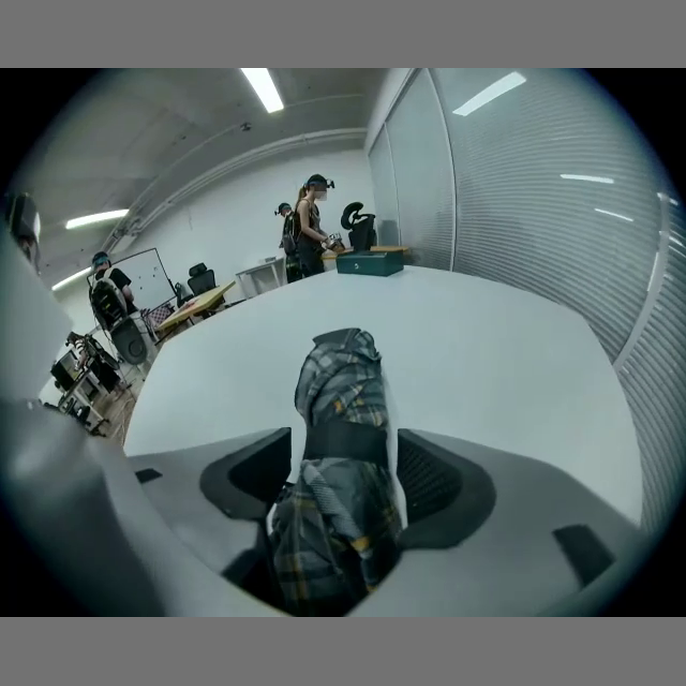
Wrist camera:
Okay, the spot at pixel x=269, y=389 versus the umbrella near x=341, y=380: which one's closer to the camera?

The umbrella near x=341, y=380.

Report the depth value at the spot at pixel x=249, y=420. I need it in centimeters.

About 15.5 cm.

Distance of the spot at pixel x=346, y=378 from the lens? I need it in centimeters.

About 10.6 cm.

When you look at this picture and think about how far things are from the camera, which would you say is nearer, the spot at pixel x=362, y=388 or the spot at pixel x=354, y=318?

The spot at pixel x=362, y=388.

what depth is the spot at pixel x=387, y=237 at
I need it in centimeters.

About 211.4 cm.

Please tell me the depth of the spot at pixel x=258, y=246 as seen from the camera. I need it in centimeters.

About 254.7 cm.

